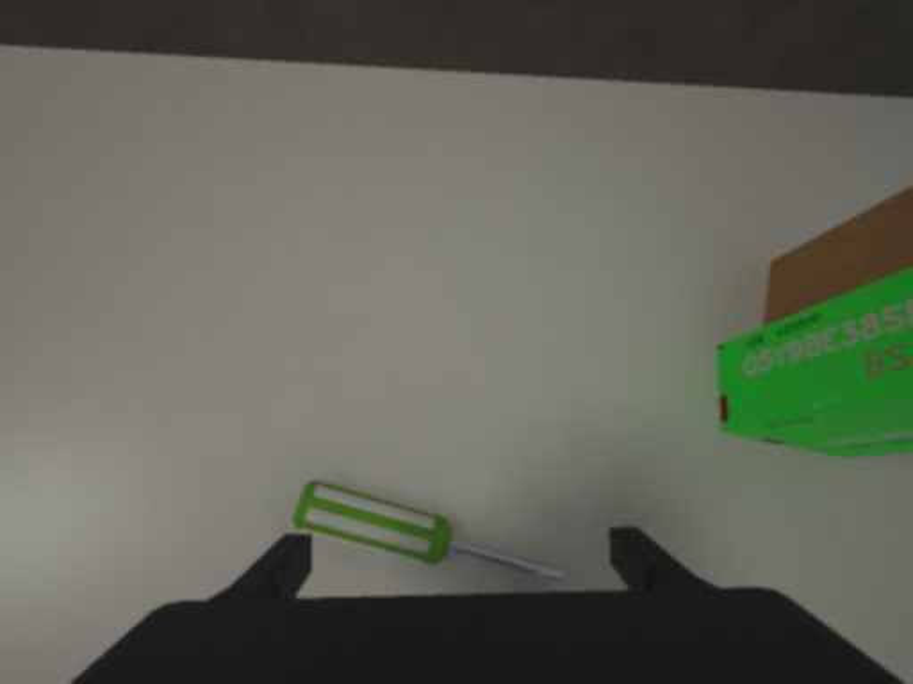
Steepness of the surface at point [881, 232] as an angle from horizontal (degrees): 90
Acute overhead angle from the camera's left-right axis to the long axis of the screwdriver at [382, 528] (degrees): 15
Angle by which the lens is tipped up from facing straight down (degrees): 24
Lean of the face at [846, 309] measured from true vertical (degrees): 0
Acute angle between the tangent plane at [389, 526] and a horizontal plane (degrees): 8
